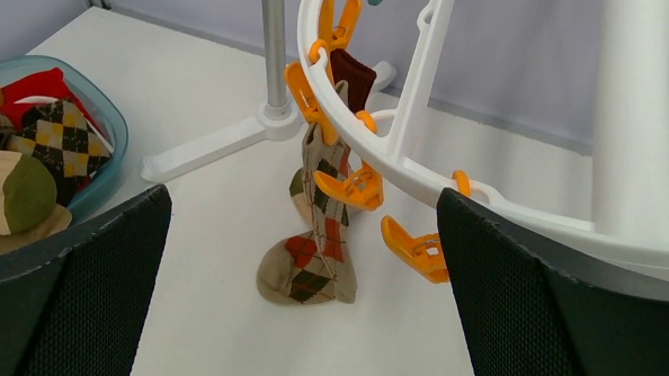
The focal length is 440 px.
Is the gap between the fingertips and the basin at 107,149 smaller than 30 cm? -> nope
